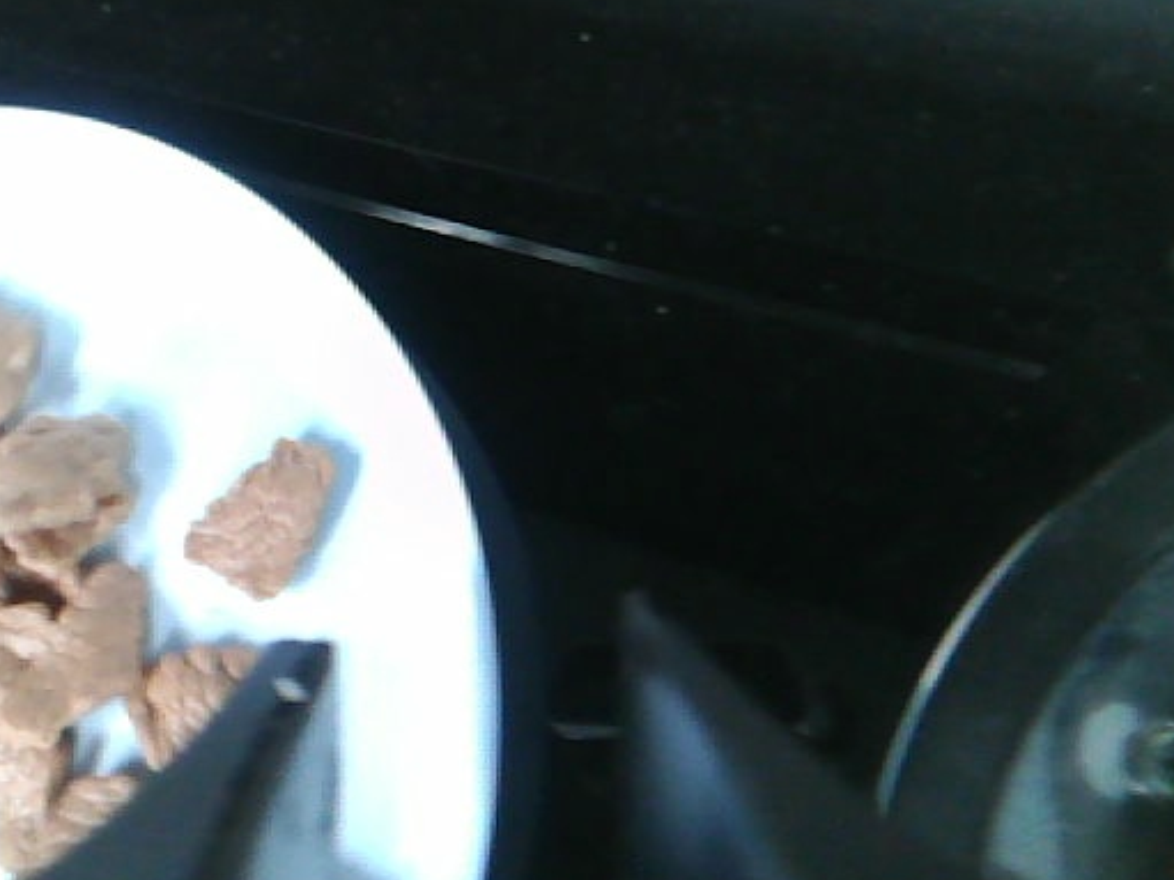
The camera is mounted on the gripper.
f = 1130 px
the meat @ (253, 536) size along longest axis = 2.3cm
the meat @ (253, 536) grip opening = 1.5cm
estimated 3D distance, the plate @ (201, 322) to the meat @ (253, 536) = 3.7cm
